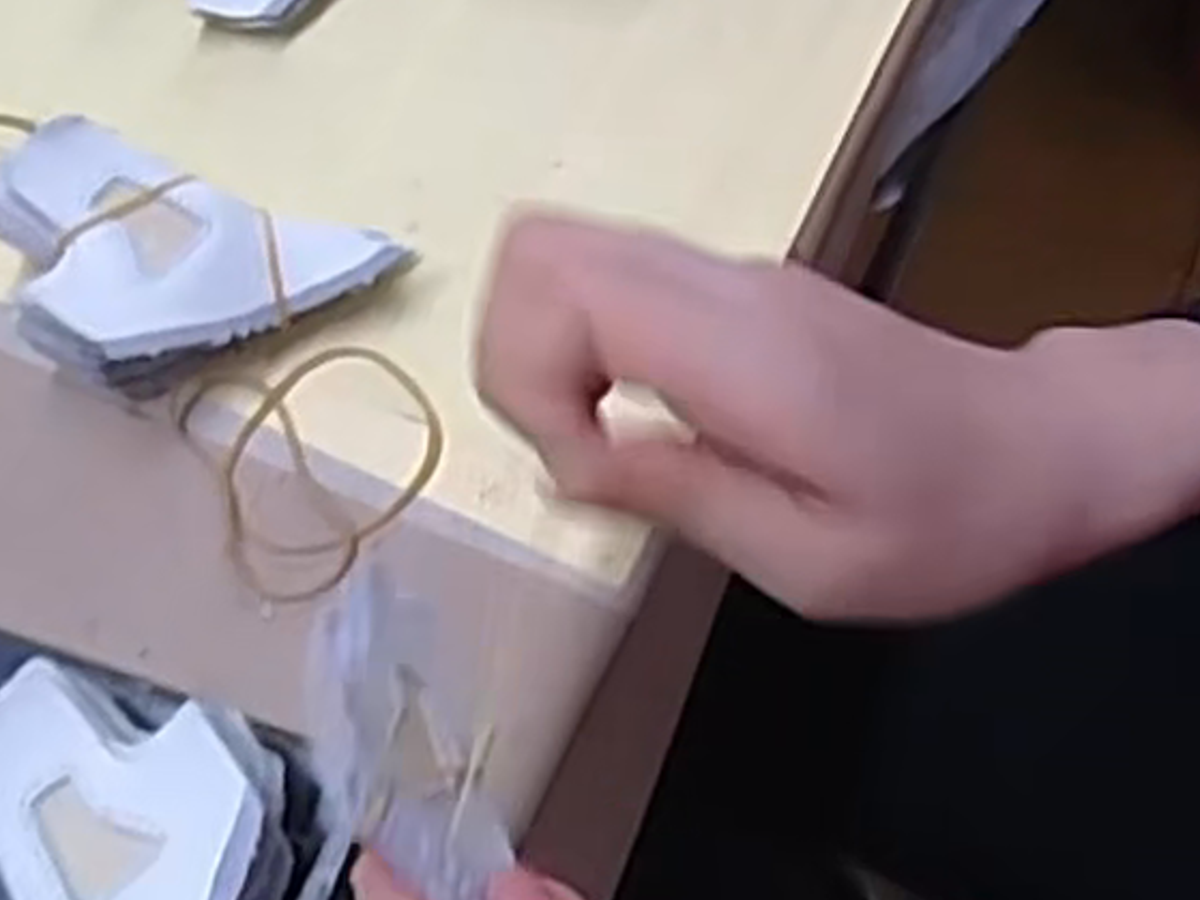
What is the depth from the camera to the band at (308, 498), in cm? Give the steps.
Opposite edges: (220, 519), (443, 424)
Physical size across the line of sight ≈ 5.7 cm
Size in pixels = √((443 − 220)² + (519 − 424)²) = 242 px
Focal length ≈ 1630 px
Distance = focal length × physical size ÷ size in pixels = 1630 × 5.7 ÷ 242 = 38.4 cm
